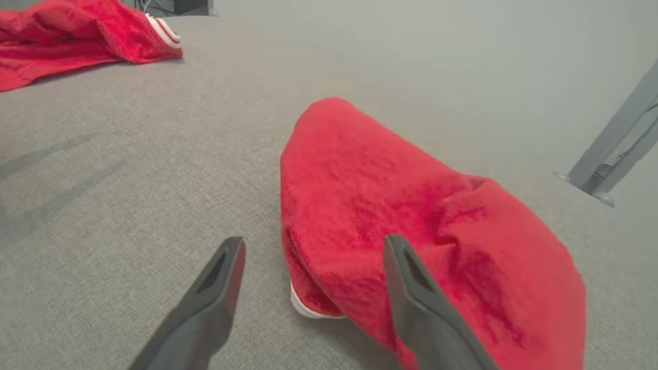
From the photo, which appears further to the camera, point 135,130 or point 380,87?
point 380,87

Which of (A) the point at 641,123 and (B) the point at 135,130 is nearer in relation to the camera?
(B) the point at 135,130

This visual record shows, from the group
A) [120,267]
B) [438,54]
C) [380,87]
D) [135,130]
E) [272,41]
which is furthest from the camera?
[438,54]

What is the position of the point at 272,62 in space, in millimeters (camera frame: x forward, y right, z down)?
(452, -75, -158)

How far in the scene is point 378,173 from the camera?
0.546 feet

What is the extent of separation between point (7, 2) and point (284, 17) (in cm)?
174.4

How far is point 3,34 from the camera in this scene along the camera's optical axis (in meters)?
0.337

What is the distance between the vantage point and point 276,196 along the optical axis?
25.7cm

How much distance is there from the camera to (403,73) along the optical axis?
2.391ft

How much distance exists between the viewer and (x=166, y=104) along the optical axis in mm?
331

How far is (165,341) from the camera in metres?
0.064

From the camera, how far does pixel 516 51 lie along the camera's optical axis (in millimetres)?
595

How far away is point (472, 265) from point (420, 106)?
341 millimetres

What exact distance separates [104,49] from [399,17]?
52.1cm

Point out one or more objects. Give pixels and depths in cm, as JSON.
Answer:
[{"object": "garment", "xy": [421, 230], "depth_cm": 15.1}]

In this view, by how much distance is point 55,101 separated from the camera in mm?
317

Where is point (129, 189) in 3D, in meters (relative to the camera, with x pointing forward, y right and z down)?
(0.246, -0.149, 0.003)

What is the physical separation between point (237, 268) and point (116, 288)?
0.148 metres
